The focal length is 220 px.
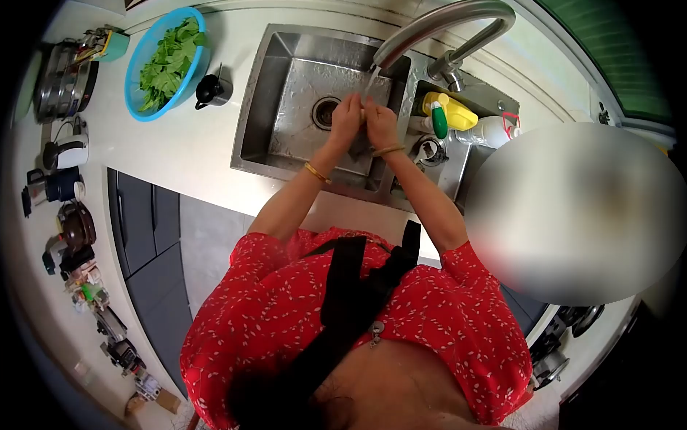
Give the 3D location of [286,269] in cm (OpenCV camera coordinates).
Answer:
(-6.1, 5.9, 23.1)

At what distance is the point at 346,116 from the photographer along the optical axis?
0.356m

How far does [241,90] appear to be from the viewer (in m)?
0.465

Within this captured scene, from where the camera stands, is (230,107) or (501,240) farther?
(501,240)

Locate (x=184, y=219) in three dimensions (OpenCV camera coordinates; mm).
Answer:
(-1205, 53, 1395)

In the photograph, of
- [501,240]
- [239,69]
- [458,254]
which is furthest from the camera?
[501,240]

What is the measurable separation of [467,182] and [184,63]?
991 mm

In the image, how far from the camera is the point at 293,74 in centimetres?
62.7

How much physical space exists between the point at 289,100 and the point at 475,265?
694 millimetres

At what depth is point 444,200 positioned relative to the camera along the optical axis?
0.332 meters

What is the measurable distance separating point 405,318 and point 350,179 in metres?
0.569

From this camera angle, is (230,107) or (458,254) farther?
(230,107)

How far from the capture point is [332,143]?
0.361 metres

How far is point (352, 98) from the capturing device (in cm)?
36.3

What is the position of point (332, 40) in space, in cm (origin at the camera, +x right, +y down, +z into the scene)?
(-3.6, -57.5, 57.8)

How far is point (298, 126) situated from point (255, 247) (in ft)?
1.716

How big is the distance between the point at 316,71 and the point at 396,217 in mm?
529

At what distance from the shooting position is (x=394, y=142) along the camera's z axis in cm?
37.0

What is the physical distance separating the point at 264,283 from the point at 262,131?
2.038 ft

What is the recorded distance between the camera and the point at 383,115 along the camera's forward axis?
0.360 metres

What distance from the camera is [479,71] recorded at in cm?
43.7

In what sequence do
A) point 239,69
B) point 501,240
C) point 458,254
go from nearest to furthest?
point 458,254
point 239,69
point 501,240
